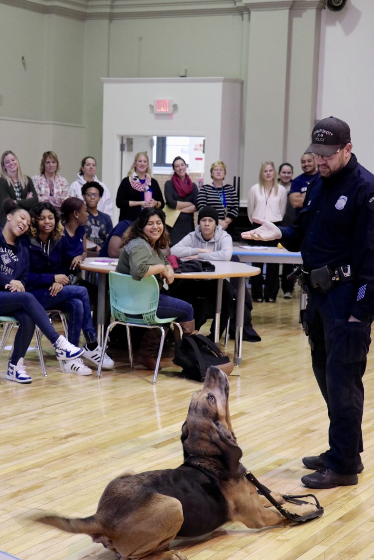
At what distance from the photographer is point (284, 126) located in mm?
11699

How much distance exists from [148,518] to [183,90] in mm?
9764

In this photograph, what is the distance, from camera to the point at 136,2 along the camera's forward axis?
12.4 meters

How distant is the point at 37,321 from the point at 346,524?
293 centimetres

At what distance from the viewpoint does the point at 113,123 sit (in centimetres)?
1230

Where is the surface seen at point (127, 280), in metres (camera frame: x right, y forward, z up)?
(-0.42, 5.76, 0.00)

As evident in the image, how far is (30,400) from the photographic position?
5.21 m

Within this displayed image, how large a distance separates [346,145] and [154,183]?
5560 millimetres

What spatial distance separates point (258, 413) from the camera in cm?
510

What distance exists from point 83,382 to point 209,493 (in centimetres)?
290

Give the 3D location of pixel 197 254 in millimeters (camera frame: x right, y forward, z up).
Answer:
(85, 6924, 218)

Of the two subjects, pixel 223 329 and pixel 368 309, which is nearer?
pixel 368 309

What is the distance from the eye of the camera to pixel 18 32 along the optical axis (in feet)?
38.2

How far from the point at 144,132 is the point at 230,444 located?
9.61m

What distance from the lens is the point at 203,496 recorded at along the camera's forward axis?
116 inches

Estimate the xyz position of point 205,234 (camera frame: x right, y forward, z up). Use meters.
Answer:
(0.16, 7.12, 0.39)

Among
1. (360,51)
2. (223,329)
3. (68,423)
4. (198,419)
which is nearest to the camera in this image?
(198,419)

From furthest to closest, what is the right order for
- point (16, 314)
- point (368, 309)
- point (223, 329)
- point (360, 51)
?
1. point (360, 51)
2. point (223, 329)
3. point (16, 314)
4. point (368, 309)

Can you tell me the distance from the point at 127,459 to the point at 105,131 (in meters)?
8.85

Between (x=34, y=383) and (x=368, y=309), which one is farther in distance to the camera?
(x=34, y=383)

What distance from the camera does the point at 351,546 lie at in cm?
318

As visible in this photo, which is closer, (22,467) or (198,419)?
(198,419)

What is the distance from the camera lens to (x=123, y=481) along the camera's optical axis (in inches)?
112
